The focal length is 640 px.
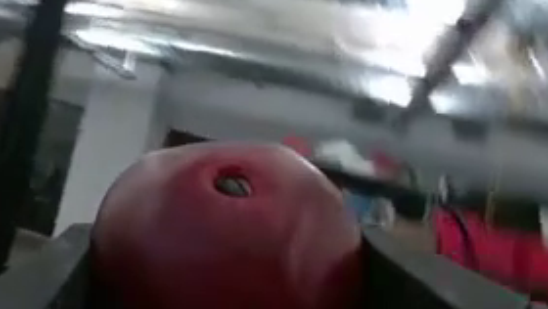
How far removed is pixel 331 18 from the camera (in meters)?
4.241

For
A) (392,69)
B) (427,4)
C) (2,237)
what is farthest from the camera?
(392,69)

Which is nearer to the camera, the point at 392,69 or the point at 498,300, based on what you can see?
the point at 498,300

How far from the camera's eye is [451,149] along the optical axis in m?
5.197

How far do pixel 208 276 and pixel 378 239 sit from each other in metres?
0.027

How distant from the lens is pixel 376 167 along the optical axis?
15.255 ft

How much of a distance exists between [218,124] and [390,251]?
5.437 metres

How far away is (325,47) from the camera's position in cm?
465.5

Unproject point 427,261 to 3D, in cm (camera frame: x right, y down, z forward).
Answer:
(2.1, 1.5, 9.3)

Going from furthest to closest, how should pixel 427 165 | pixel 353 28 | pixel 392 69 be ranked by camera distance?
pixel 427 165
pixel 392 69
pixel 353 28

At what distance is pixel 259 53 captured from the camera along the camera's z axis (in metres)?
4.944

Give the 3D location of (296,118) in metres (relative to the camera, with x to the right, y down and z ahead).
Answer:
(0.164, -0.309, 5.445)

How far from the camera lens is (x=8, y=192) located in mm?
620

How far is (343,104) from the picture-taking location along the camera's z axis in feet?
17.858

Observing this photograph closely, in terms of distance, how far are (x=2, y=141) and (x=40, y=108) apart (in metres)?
0.053

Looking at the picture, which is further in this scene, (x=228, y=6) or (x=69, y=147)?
(x=69, y=147)

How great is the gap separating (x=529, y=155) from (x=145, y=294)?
5341 mm

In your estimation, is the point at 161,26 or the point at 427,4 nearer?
the point at 427,4

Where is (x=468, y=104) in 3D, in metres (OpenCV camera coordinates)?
(1.418, -0.378, 5.032)

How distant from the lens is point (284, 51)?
190.91 inches

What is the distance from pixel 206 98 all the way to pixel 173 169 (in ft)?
18.057

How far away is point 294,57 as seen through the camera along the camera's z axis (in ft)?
16.096

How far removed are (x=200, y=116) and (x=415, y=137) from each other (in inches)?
69.99
